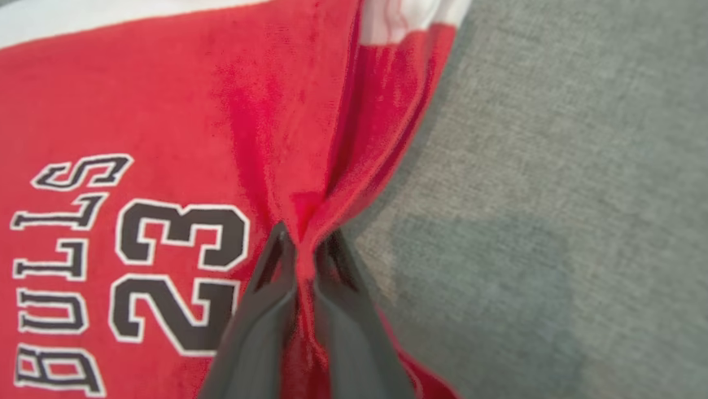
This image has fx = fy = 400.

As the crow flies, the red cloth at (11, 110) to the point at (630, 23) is 19.5 cm.
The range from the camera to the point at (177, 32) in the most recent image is 12.3 cm.
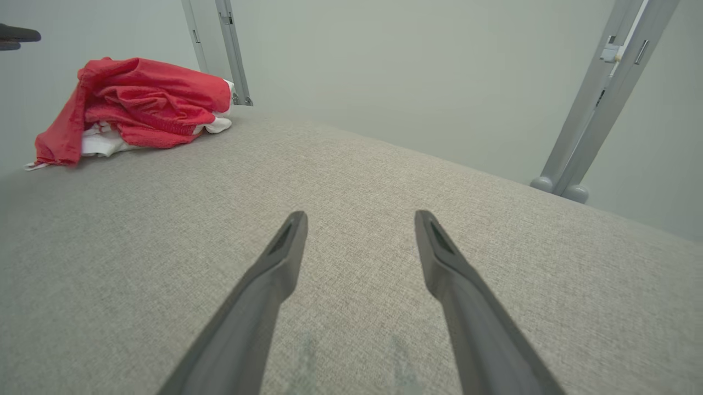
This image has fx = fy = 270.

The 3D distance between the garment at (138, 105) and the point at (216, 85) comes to 10.3 cm.
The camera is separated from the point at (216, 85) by 38.7 cm.
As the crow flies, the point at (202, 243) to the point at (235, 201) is 5.6 cm.
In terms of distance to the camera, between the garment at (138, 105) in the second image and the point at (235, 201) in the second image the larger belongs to the garment at (138, 105) in the second image.
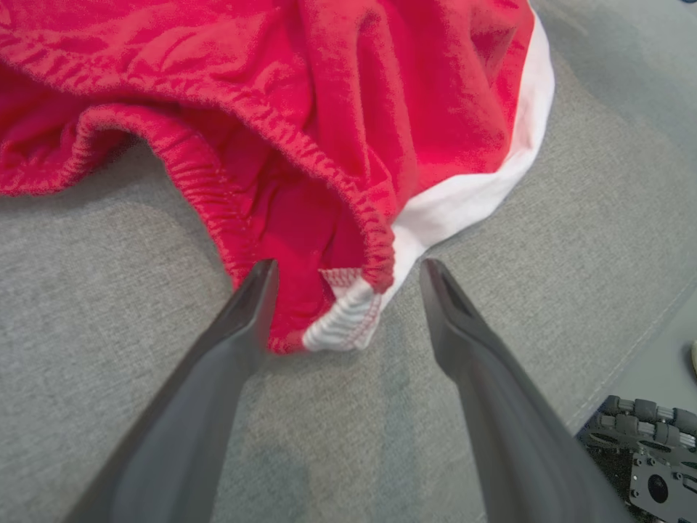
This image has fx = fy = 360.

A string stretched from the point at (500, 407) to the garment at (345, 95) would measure 9.5 cm.
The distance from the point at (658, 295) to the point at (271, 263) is 20.2 cm.
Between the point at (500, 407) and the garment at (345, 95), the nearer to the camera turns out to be the point at (500, 407).
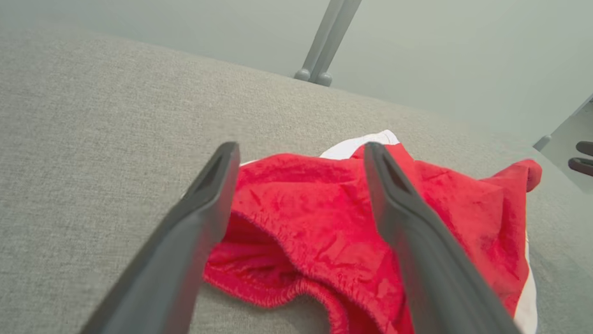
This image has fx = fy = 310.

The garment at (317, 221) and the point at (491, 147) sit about 43.0 cm from each other.
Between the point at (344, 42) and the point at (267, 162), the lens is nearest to the point at (267, 162).
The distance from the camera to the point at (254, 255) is 20.0 cm.
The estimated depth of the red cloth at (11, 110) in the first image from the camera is 12.2 cm.
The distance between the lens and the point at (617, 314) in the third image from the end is 16.4 cm.
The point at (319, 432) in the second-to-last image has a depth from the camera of 11.4 cm.
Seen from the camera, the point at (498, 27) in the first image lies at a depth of 12.2 cm.
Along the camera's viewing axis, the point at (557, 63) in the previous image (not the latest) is 21.8 cm out.
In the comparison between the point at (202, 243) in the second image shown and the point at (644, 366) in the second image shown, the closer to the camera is the point at (644, 366) in the second image shown.
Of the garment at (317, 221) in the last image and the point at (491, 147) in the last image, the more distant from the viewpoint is the point at (491, 147) in the last image.
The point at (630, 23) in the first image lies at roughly 12.1 cm from the camera.
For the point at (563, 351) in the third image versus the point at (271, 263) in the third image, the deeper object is the point at (563, 351) in the third image.
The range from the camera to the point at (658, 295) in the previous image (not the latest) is 18.2 cm.
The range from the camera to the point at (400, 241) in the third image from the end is 21.2 cm.
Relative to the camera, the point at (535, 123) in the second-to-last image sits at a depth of 17.1 cm.
